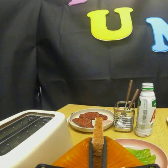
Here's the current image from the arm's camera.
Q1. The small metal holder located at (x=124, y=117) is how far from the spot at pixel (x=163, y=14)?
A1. 0.806 meters

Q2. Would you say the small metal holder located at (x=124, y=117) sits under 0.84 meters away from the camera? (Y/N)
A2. Y

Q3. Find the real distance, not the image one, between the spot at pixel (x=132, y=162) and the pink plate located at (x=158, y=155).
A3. 0.220 meters

